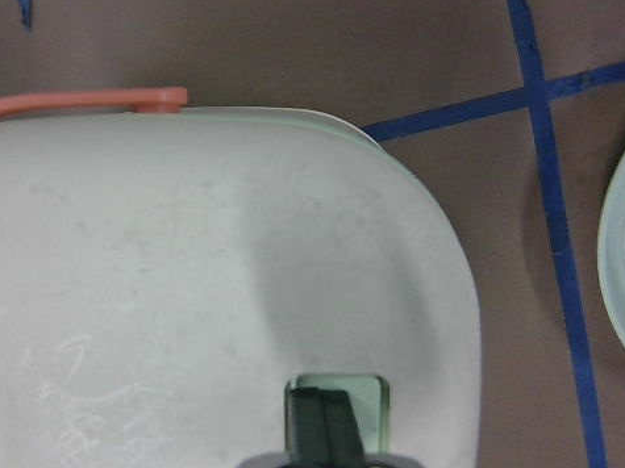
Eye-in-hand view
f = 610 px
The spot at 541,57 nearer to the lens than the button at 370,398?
nope
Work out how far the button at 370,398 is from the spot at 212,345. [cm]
4.1 centimeters
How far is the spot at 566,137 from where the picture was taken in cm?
31.5 centimeters
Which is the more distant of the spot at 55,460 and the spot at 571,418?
the spot at 571,418
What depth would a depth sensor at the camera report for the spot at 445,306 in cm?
15.4 centimeters
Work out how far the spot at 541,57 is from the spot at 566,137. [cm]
4.3 centimeters
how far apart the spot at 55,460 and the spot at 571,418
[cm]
29.2 centimeters
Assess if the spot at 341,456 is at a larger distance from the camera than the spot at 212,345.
nope
